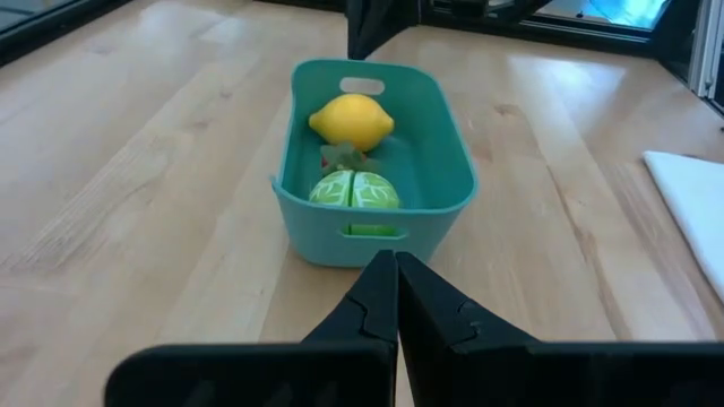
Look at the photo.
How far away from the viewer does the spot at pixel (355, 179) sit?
203 millimeters
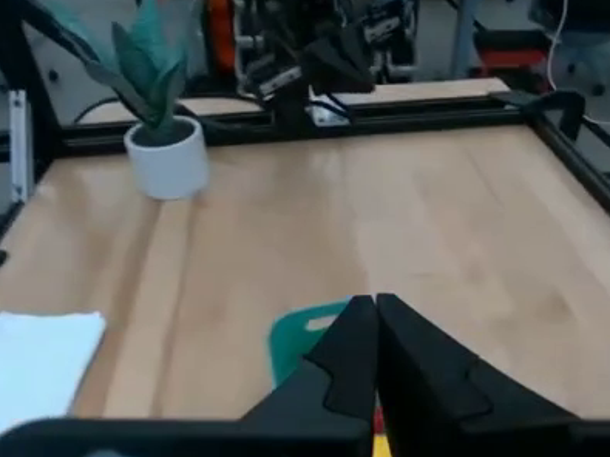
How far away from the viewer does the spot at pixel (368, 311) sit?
93 millimeters
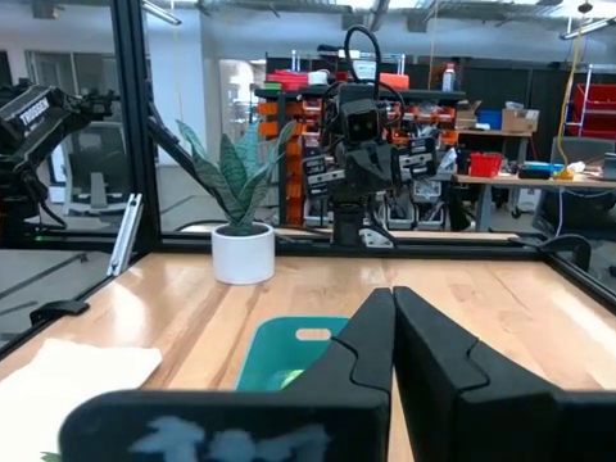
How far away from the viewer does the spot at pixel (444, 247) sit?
765 millimeters
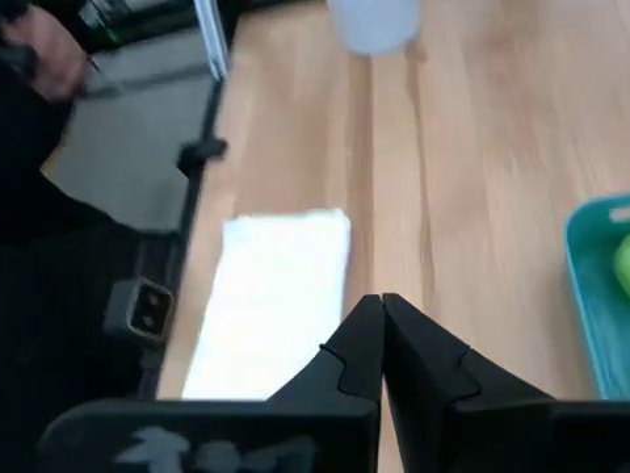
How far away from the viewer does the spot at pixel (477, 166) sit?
357 millimeters
